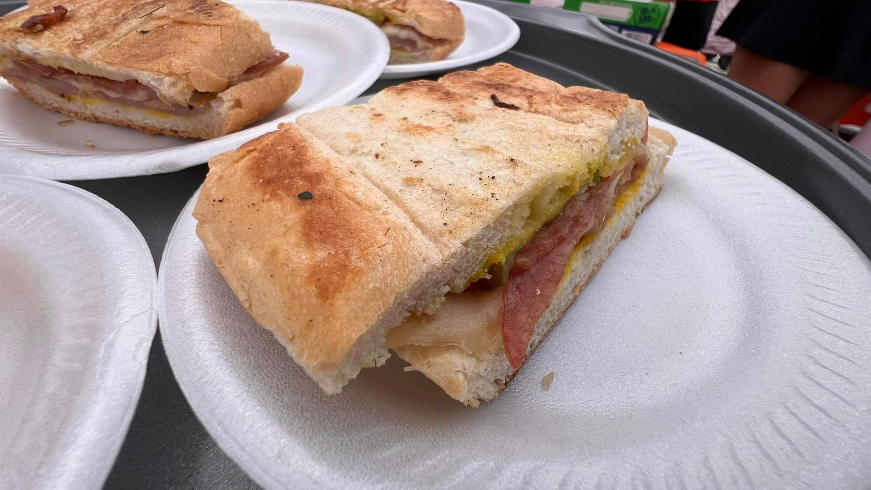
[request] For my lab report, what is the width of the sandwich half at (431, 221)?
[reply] around 92 millimetres
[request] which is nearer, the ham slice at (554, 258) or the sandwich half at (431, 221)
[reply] the sandwich half
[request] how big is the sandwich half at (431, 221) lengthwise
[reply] around 129 millimetres
